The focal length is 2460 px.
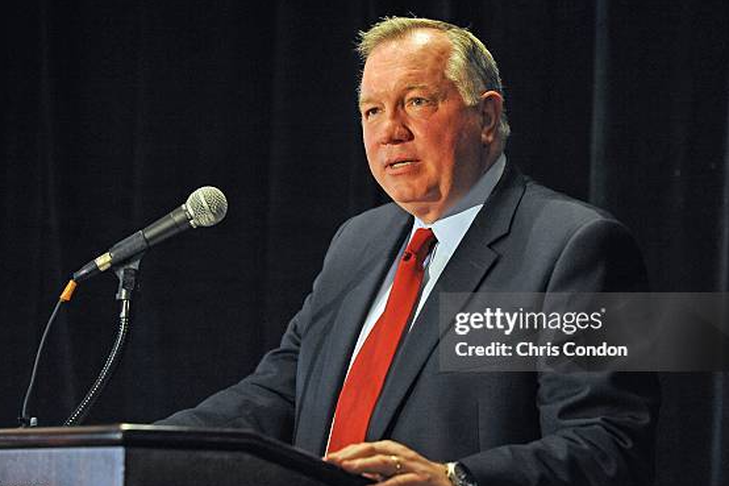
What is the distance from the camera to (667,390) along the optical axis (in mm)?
6405

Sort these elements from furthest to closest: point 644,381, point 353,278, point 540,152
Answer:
point 540,152 → point 353,278 → point 644,381

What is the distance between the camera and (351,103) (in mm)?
7356

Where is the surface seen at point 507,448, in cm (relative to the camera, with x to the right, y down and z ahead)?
(23, 33, 391)

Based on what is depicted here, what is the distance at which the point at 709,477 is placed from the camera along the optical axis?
6358 mm

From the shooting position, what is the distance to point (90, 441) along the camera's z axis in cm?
314

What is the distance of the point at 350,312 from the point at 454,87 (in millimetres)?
517

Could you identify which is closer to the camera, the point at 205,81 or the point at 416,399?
the point at 416,399

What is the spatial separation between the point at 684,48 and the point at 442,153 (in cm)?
160

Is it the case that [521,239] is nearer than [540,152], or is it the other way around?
[521,239]

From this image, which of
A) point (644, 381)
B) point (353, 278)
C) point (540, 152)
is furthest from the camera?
point (540, 152)

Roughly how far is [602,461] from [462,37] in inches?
55.6

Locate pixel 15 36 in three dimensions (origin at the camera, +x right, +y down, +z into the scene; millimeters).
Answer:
(-1136, -672, 7993)

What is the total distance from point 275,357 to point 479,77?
0.80 meters

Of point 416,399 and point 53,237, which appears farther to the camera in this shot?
point 53,237

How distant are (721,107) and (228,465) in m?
3.48

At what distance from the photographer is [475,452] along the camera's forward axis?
4.45 meters

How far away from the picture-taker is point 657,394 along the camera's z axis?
434 cm

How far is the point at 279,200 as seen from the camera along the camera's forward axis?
7.44m

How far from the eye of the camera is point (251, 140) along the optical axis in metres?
7.59

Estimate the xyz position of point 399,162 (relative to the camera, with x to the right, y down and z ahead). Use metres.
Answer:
(0.07, -0.17, 5.09)

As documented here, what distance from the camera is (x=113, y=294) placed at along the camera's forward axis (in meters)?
7.77

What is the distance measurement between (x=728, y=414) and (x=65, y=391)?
2.42 metres
